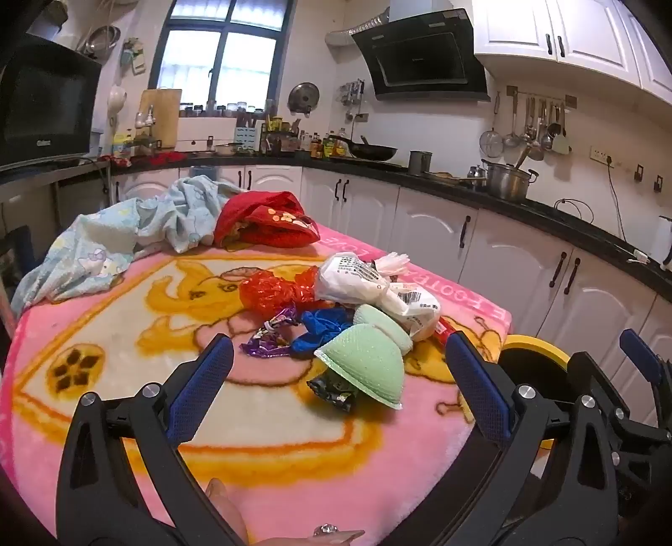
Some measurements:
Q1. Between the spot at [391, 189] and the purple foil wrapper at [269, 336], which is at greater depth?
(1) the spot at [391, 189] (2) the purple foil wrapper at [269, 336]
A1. 1

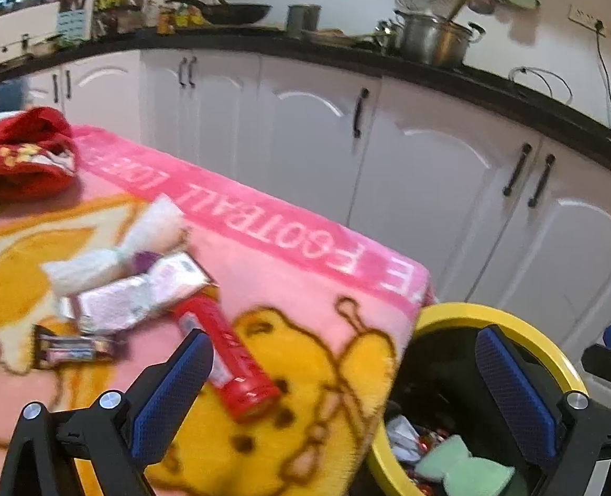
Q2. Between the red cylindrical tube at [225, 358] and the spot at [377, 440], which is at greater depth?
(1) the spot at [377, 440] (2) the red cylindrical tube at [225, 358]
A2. 1

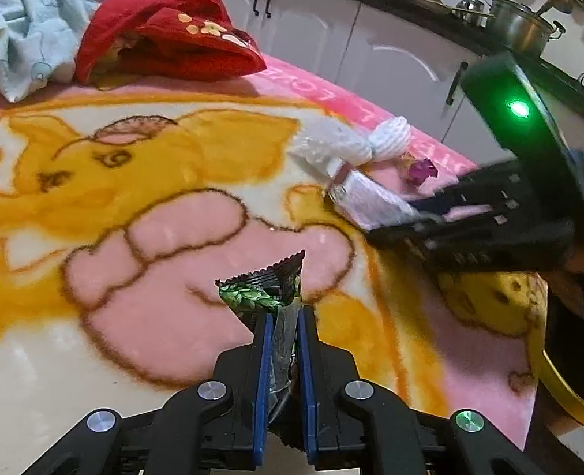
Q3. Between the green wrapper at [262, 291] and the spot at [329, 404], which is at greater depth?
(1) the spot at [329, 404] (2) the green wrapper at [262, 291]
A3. 2

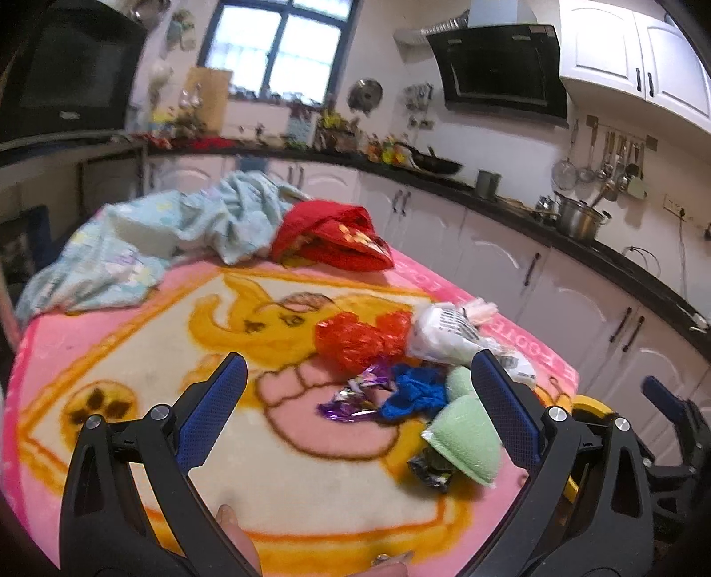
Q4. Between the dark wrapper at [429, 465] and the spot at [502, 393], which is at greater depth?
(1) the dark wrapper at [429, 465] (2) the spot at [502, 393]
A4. 1

